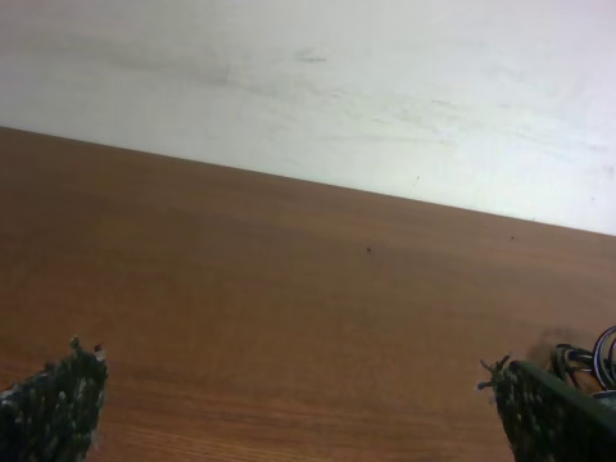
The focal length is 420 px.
Tell me: pixel (564, 45) or pixel (528, 321), which is nearer the camera?
pixel (528, 321)
the depth at pixel (434, 104)? (Unit: mm) Just the number.
572
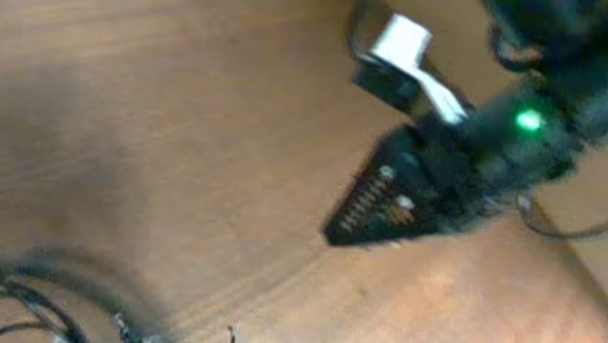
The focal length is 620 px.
Tell me: pixel (599, 63) or pixel (178, 279), which is nearer the camera?
pixel (599, 63)
the depth at pixel (50, 109)? (Unit: mm) Just the number.
486
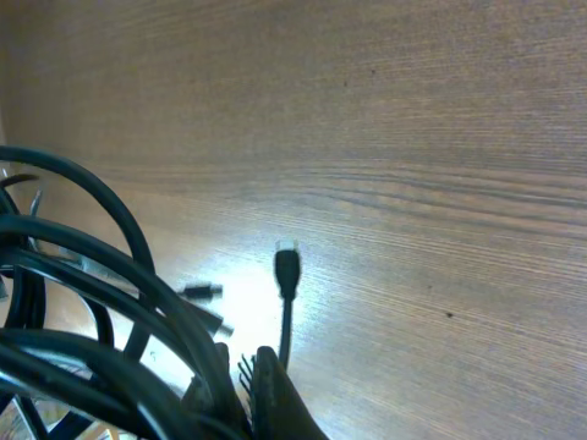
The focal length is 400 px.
Tell me: pixel (300, 414) or pixel (400, 165), which is nearer the camera?
pixel (300, 414)
the depth at pixel (355, 313)? (Unit: mm) Just the number.
344
